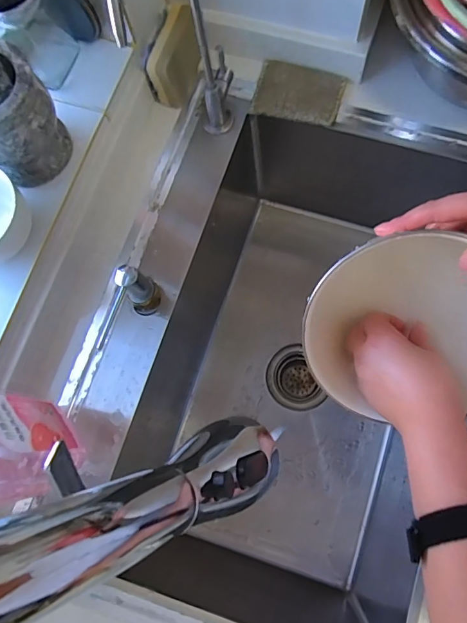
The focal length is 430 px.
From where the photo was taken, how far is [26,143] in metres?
0.460

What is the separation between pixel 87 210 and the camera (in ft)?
1.777

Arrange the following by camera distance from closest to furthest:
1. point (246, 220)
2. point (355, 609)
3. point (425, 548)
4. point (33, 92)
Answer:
point (425, 548), point (33, 92), point (355, 609), point (246, 220)

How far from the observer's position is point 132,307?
53.3 centimetres

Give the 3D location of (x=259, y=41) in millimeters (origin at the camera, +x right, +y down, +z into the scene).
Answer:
(36, -352, 590)

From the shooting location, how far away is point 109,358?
0.522m

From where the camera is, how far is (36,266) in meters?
0.512

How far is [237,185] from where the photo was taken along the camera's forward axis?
85.4 centimetres

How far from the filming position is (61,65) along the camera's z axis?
22.28 inches

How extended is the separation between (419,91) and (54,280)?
0.526 meters

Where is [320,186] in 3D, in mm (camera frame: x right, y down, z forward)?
(147, -203, 720)

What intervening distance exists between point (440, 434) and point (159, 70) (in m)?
0.518

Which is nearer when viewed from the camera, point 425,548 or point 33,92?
point 425,548

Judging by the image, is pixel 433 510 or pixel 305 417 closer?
pixel 433 510

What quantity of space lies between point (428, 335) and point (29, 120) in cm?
44.2

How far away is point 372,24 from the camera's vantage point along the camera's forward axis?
1.817 ft

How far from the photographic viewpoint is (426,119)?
0.572 meters

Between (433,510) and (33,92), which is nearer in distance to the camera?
(433,510)

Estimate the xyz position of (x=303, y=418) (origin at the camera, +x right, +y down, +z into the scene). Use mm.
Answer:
(117, 179, 687)

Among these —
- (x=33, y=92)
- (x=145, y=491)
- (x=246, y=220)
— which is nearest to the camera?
(x=145, y=491)

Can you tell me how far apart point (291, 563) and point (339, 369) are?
39.0cm

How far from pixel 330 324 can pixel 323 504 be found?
36.7 cm

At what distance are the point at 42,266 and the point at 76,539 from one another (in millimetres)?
440
